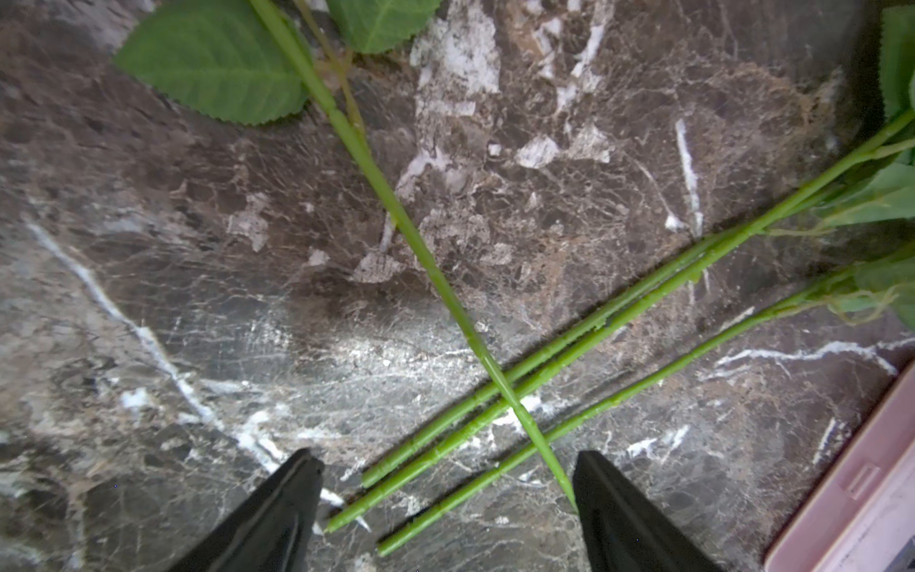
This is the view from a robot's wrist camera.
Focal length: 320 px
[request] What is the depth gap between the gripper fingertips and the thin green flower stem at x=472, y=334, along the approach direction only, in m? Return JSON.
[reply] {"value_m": 0.042}
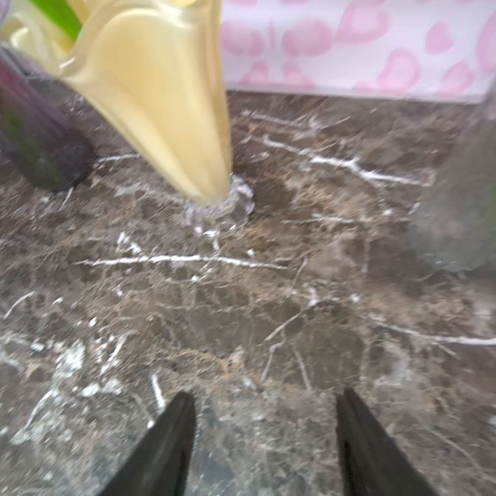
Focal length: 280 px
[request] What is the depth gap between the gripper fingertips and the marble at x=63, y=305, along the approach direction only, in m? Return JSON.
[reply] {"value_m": 0.210}
